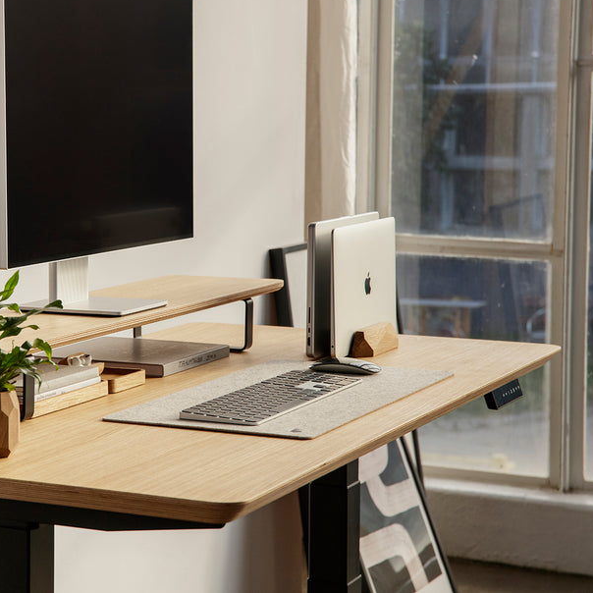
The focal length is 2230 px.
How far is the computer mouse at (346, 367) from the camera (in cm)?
328.9
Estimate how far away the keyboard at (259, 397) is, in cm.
307.1
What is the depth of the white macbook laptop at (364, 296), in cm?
350.0
